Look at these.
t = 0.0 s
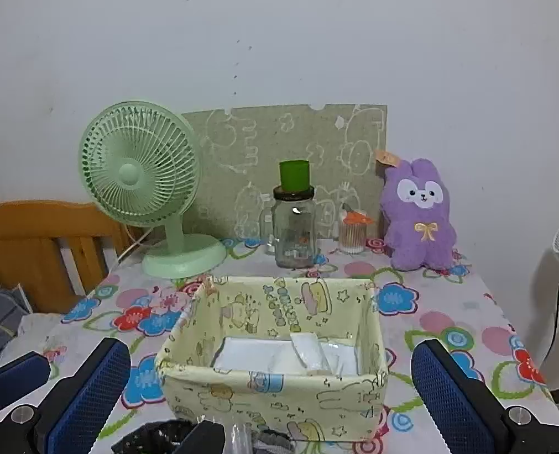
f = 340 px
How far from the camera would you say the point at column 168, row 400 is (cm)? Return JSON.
{"value_cm": 27.1}

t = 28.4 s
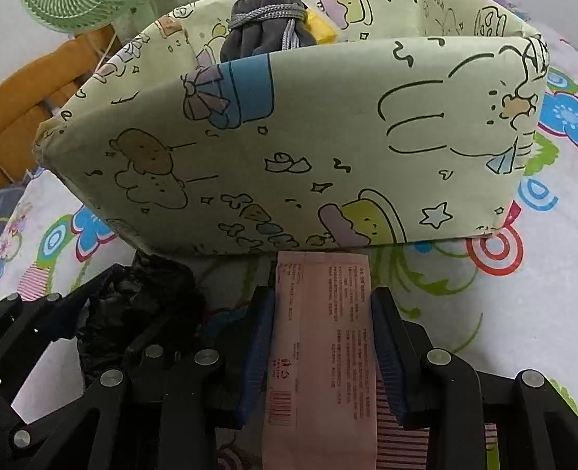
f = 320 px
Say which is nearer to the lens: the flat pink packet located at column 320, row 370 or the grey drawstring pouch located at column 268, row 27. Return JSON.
{"value": "flat pink packet"}

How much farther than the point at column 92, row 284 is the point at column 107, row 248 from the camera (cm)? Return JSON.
{"value_cm": 6.5}

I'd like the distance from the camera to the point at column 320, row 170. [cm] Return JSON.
{"value_cm": 9.9}

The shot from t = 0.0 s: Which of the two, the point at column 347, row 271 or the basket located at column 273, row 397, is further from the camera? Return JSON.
{"value": "point at column 347, row 271"}

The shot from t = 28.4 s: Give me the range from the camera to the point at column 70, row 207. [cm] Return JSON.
{"value_cm": 24.4}

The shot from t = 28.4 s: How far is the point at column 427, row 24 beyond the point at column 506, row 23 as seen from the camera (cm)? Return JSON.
{"value_cm": 8.0}

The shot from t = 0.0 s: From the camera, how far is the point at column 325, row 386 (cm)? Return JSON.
{"value_cm": 23.5}

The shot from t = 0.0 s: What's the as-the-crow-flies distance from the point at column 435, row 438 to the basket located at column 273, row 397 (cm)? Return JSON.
{"value_cm": 17.2}

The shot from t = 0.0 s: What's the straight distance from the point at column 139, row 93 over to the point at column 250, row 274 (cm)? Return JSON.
{"value_cm": 45.9}

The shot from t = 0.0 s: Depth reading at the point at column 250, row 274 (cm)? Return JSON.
{"value_cm": 59.9}

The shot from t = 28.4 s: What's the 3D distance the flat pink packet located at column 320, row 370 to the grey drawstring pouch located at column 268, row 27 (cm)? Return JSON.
{"value_cm": 14.9}

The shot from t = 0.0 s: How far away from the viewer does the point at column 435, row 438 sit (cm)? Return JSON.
{"value_cm": 25.8}

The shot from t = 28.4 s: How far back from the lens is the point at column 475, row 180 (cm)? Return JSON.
{"value_cm": 9.7}

